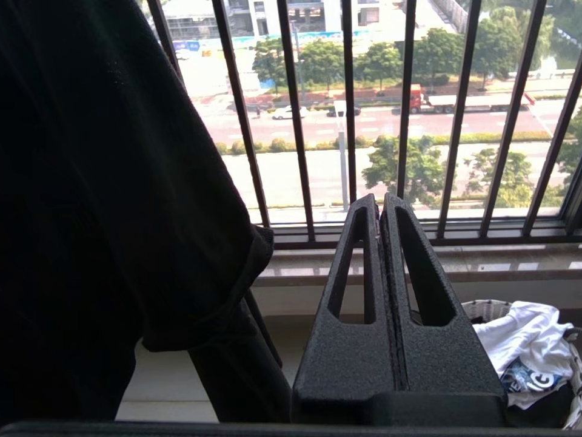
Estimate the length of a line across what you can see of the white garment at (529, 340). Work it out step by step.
Real size ≈ 21.3 cm
Opposite edges: (512, 303), (552, 391)
Size in pixels = sqrt((552 - 512)^2 + (391 - 303)^2) = 97 px
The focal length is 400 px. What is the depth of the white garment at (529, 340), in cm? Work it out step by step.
Distance = focal length * real size / size in pixels = 400 * 21.3 / 97 = 87.8 cm
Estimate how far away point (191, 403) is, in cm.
123.2
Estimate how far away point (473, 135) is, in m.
1.029
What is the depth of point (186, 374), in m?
1.295
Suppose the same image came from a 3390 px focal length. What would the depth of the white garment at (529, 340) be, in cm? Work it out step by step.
Distance = focal length * real size / size in pixels = 3390 * 21.3 / 97 = 744.4 cm
